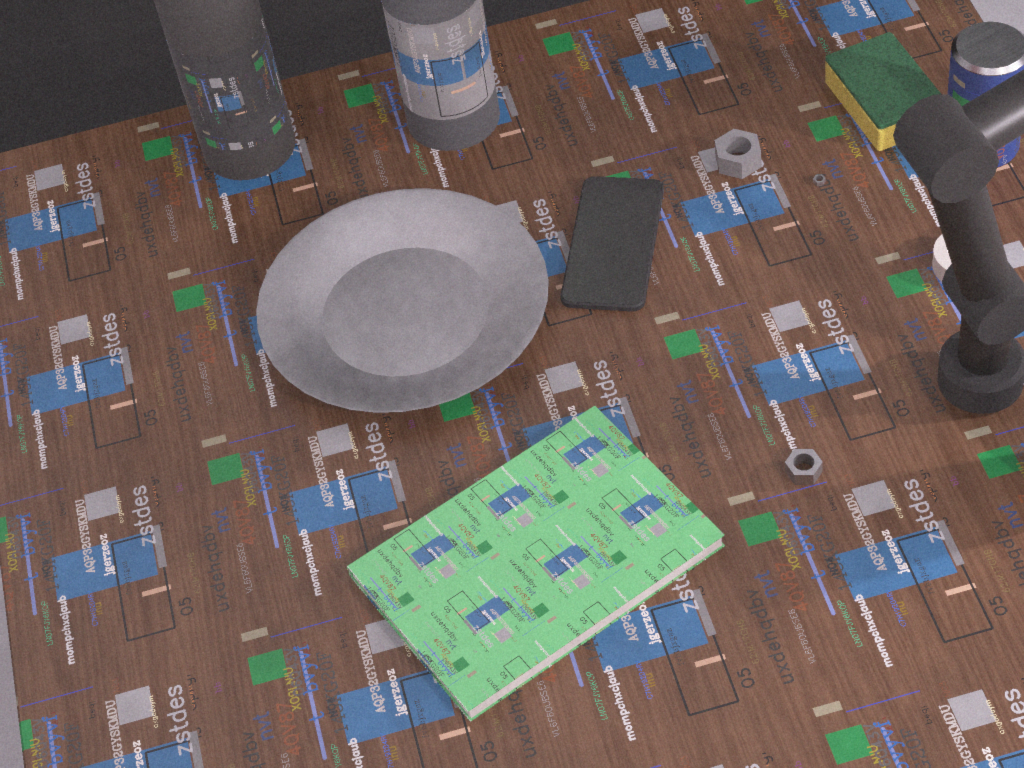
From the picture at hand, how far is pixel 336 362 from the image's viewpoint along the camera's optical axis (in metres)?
1.758

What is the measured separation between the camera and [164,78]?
7.663 ft

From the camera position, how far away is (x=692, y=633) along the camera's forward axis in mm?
1560

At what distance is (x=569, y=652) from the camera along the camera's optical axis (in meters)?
1.561

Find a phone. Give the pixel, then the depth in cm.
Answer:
[612,244], 180.4 cm

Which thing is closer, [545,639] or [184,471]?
[545,639]

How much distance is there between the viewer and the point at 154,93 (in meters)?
2.348

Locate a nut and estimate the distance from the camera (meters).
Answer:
(735, 145), 1.862 meters

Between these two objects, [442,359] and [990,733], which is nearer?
[990,733]

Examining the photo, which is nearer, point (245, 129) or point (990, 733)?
point (990, 733)

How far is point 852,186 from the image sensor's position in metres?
1.827

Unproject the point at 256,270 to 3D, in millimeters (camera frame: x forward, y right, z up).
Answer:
(1843, -229, 102)

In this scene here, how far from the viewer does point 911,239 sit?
1.781 meters

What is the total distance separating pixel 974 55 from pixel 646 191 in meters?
0.307

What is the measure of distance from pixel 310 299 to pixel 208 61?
0.226m

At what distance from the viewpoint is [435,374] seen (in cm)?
173.7

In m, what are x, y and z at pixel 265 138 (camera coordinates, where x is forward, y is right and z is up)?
(1.886, -0.226, 0.225)

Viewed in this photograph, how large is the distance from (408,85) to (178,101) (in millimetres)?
584

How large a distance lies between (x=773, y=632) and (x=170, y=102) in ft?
3.694
